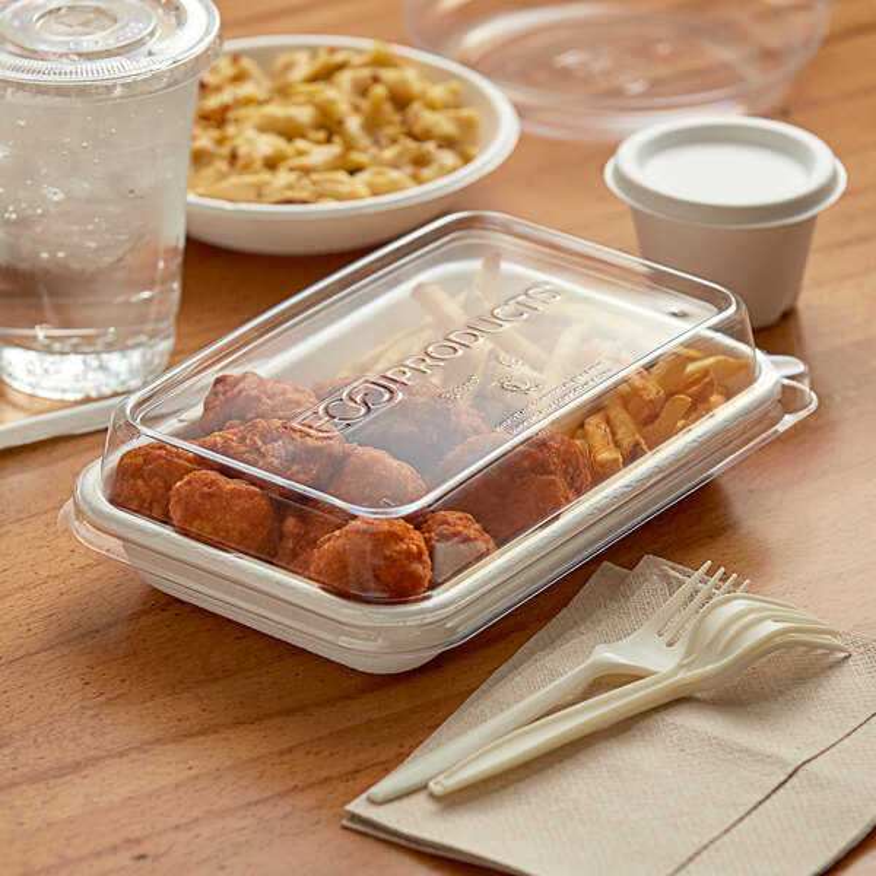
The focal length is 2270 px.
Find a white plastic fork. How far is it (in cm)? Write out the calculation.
Pixel: (692, 675)
Edges: (429, 789), (806, 613)
Span in pixels = sqrt((806 - 429)^2 + (789 - 613)^2) = 416 px
Actual span: about 11.9 cm
Distance = focal length * actual span / span in pixels = 2270 * 11.9 / 416 = 64.9 cm
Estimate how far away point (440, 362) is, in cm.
72.6
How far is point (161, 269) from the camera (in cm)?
79.7
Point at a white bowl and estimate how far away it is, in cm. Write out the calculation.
Pixel: (368, 209)
Edges: (196, 238), (511, 104)
Span in pixels = sqrt((511 - 196)^2 + (238 - 104)^2) = 342 px
Actual span: about 13.1 cm
Distance = focal length * actual span / span in pixels = 2270 * 13.1 / 342 = 87.0 cm
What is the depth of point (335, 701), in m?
0.671
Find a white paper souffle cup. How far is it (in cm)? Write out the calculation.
Pixel: (730, 203)
Edges: (613, 156), (809, 235)
Span in pixels = sqrt((809 - 613)^2 + (235 - 156)^2) = 211 px
Actual span: about 7.8 cm
Distance = focal length * actual span / span in pixels = 2270 * 7.8 / 211 = 83.9 cm
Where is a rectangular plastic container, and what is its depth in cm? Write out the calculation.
Pixel: (429, 435)
Edges: (79, 540), (792, 359)
Span in pixels = sqrt((792 - 79)^2 + (540 - 359)^2) = 736 px
Actual span: about 22.7 cm
Distance = focal length * actual span / span in pixels = 2270 * 22.7 / 736 = 70.0 cm
